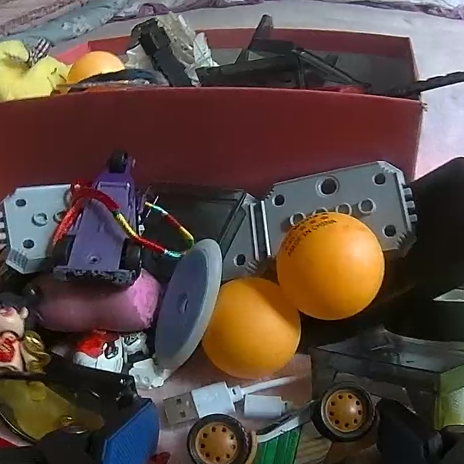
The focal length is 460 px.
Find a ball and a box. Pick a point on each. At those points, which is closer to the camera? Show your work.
Ball: pixel (329, 261), depth: about 15.6 cm
Box: pixel (247, 138), depth: about 20.0 cm
Depths: 15.6 < 20.0
Closer to the camera: ball
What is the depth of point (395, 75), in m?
0.294
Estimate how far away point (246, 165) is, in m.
0.208
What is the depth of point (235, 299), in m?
0.167
